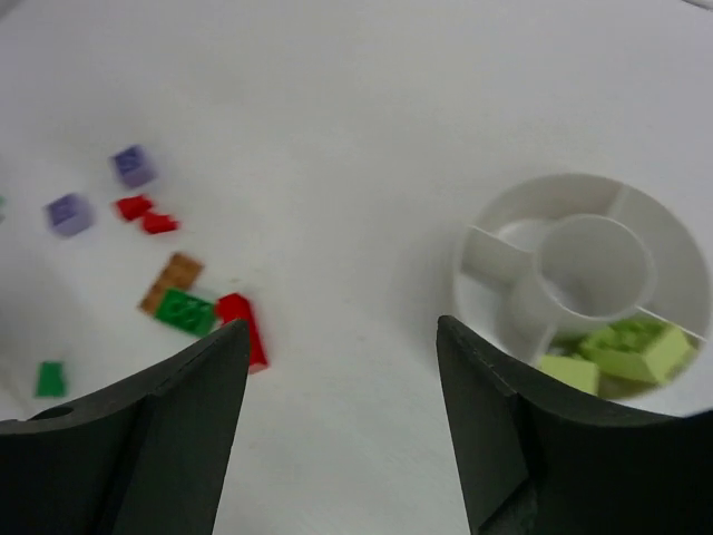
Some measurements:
Which is the more faraway one, the spot at (664, 136) or the spot at (134, 23)?
the spot at (134, 23)

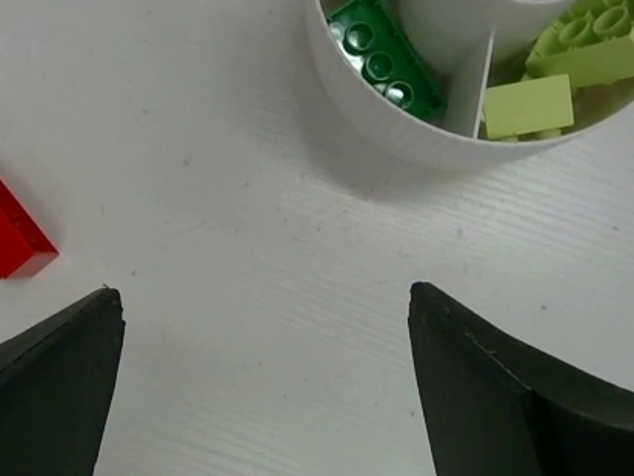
Which is the more faraway one, the spot at (405, 137) or the spot at (162, 231)?
the spot at (162, 231)

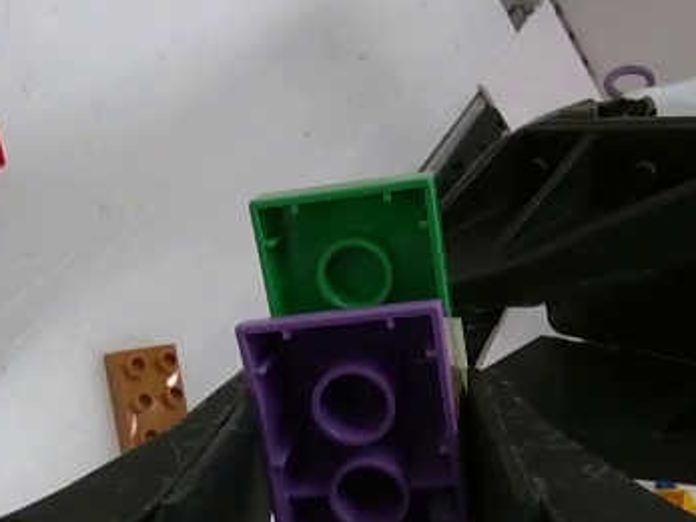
Which is the more faraway one, the spot at (568, 484) or the spot at (600, 334)?
the spot at (600, 334)

